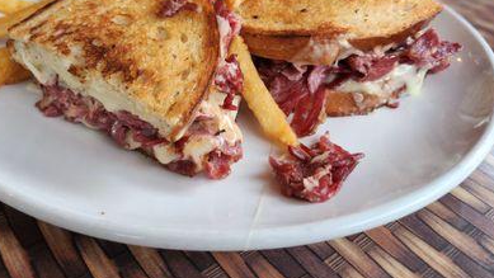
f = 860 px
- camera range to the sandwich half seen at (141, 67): 16.1 in
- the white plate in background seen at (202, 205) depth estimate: 14.6 in
